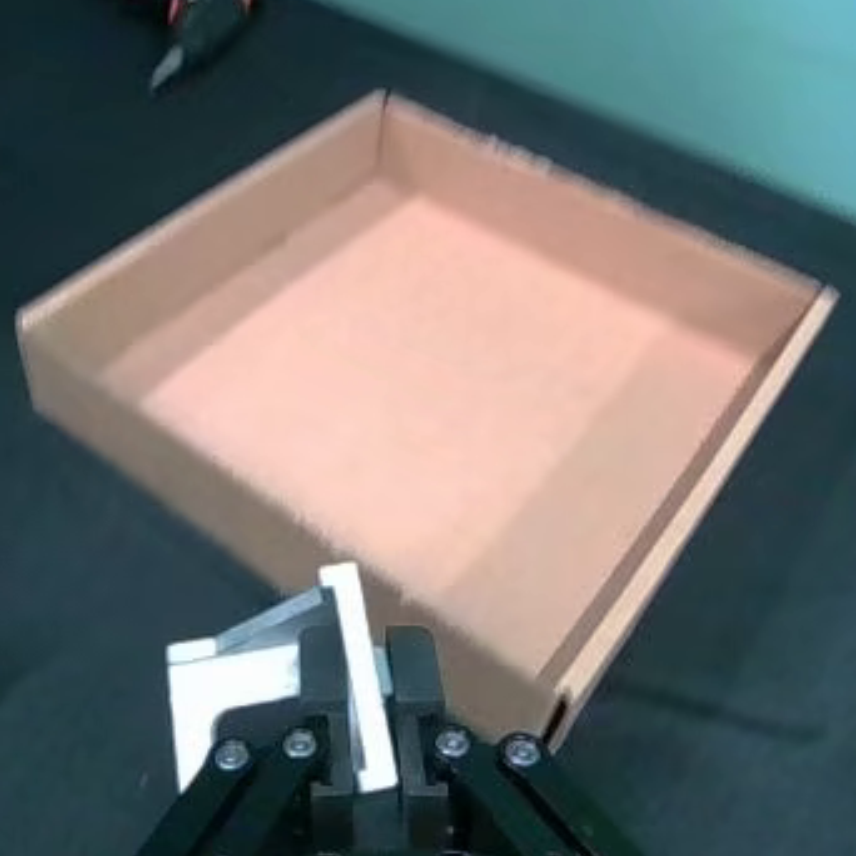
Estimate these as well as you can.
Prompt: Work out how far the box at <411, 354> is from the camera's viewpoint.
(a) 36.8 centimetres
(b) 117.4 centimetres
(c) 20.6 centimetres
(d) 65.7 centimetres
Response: a

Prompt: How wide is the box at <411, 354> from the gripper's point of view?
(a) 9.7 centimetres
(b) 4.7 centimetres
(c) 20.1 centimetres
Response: c

